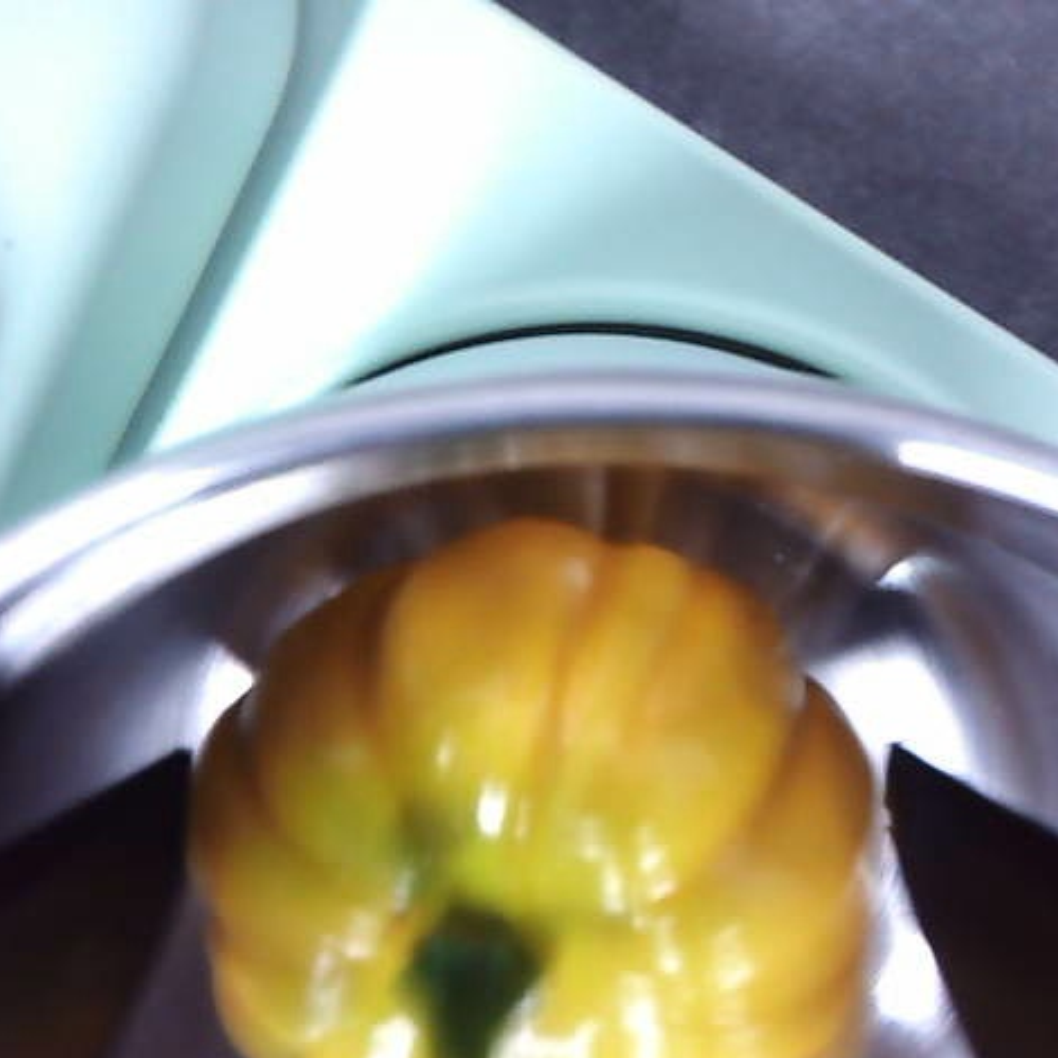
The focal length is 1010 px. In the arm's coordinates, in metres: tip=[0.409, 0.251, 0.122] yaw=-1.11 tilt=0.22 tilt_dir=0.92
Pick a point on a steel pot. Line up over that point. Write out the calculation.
Steel pot: at (544, 414)
Where the gripper would land: (547, 778)
Error right in the image ≈ -0.003 m
Error up in the image ≈ 0.043 m
Image right, in the arm's axes = (cos(yaw), sin(yaw)) = (cos(-1.11), sin(-1.11)) = (0.445, -0.896)
Image up, in the arm's axes = (-sin(yaw), cos(yaw)) = (0.896, 0.445)
Move = error right × image right + error up × image up = -0.003 × (0.445, -0.896) + 0.043 × (0.896, 0.445) = (0.037, 0.022) m
Target = tip + move = (0.409, 0.251) + (0.037, 0.022) = (0.446, 0.273) m
Length of the move = √(0.037² + 0.022²) = 0.043 m
Already lined up (within 0.02 m)? 0.043 ≥ 0.02, so no
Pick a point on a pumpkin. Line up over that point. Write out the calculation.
Pumpkin: at (544, 677)
Where the gripper would land: (547, 778)
Error right in the image ≈ 0.001 m
Error up in the image ≈ 0.021 m
Image right, in the arm's axes = (cos(yaw), sin(yaw)) = (cos(-1.11), sin(-1.11)) = (0.445, -0.896)
Image up, in the arm's axes = (-sin(yaw), cos(yaw)) = (0.896, 0.445)
Move = error right × image right + error up × image up = 0.001 × (0.445, -0.896) + 0.021 × (0.896, 0.445) = (0.019, 0.008) m
Target = tip + move = (0.409, 0.251) + (0.019, 0.008) = (0.428, 0.259) m
Length of the move = √(0.019² + 0.008²) = 0.021 m
Already lined up (within 0.02 m)? 0.021 ≥ 0.02, so no
